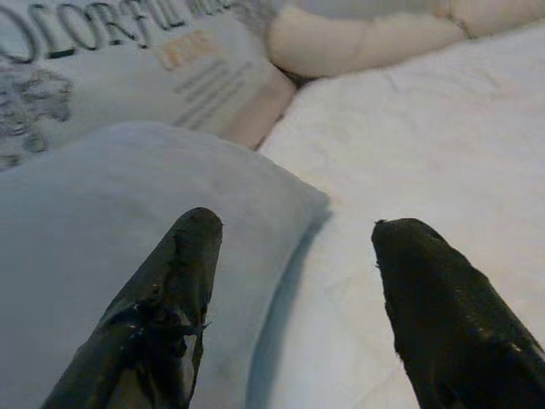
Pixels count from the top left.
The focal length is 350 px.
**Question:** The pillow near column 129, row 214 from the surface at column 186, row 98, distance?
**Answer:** 367 millimeters

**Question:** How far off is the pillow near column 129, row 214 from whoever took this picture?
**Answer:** 222 millimeters

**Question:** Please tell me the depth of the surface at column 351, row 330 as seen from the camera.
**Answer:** 255 millimeters

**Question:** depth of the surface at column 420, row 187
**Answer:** 393 millimeters

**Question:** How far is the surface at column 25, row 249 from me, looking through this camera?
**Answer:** 181 millimeters

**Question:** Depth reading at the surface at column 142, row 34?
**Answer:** 497 millimeters

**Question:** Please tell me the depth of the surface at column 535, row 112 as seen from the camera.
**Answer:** 458 millimeters

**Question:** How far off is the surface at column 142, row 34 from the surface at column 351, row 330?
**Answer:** 484 millimeters

